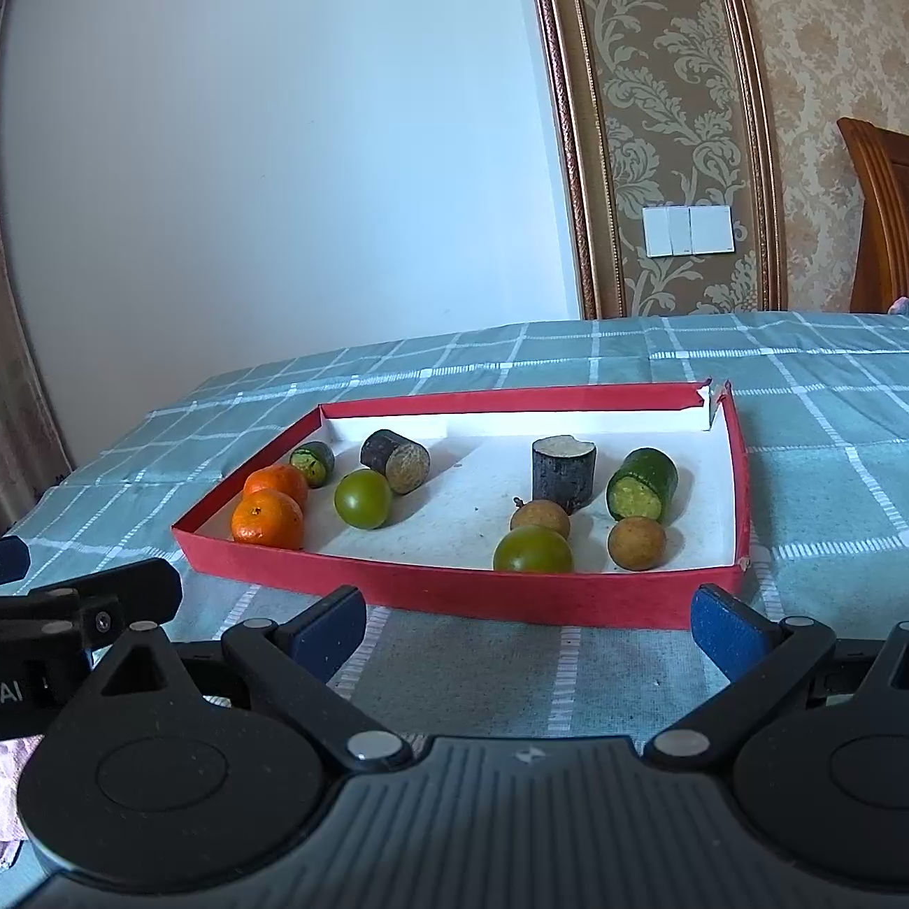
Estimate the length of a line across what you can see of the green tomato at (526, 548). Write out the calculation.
True size ≈ 3.2 cm
Opposite edges: (495, 547), (570, 550)
Size in pixels = √((570 − 495)² + (550 − 547)²) = 75 px
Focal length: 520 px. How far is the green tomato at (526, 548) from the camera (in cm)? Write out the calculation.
Depth = focal length × true size / size in pixels = 520 × 3.2 / 75 = 22.2 cm
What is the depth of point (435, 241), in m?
0.86
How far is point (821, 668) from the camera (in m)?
0.08
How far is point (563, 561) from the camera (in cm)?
21.4
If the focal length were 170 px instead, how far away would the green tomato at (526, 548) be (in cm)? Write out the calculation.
Depth = focal length × true size / size in pixels = 170 × 3.2 / 75 = 7.3 cm
